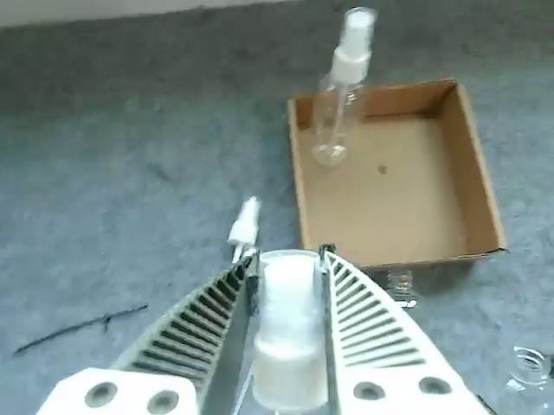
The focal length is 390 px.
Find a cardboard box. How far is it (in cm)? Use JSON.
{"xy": [409, 199], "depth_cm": 35.0}
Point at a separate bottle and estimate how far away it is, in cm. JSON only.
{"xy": [339, 99], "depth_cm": 28.4}
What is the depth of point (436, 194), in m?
0.351
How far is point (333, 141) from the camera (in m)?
0.331
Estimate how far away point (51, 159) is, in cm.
37.2
